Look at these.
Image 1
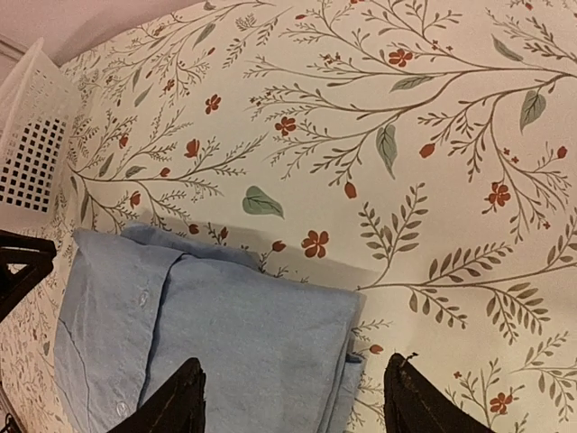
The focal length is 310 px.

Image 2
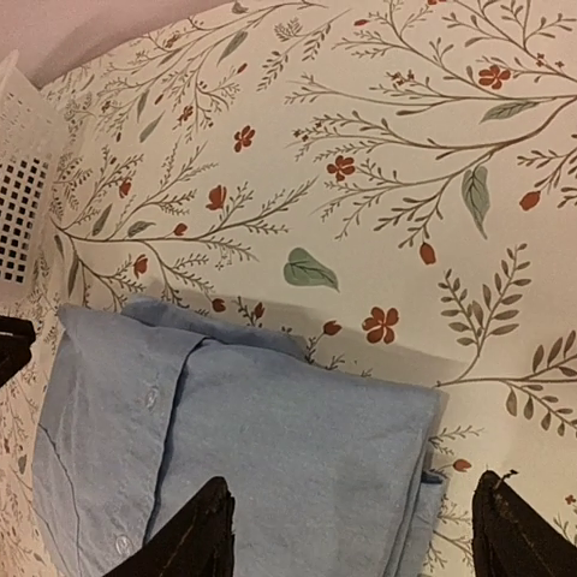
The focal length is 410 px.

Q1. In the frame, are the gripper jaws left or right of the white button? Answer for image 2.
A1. Right

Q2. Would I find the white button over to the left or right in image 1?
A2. Left

